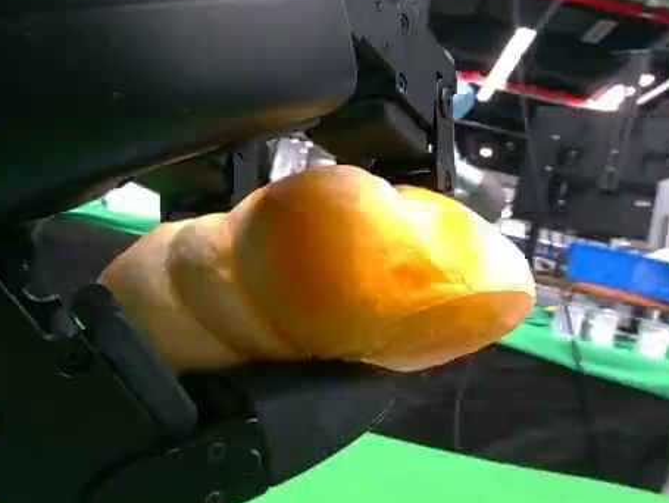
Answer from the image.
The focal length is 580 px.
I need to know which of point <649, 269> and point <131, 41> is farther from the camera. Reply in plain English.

Seen from the camera, of point <649, 269> and point <131, 41> the further one is point <649, 269>.

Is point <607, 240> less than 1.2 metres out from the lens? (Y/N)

N.

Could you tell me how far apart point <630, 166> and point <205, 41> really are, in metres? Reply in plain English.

Straight-line distance, point <630, 166> to point <205, 41>: 2.479 metres.

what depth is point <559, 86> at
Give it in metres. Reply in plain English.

The depth of point <559, 86> is 5.680 metres.

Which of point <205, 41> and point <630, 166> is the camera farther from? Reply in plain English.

Of point <205, 41> and point <630, 166>, the camera is farther from point <630, 166>.

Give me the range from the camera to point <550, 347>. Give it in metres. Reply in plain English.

In camera coordinates, point <550, 347> has a depth of 0.969 metres.

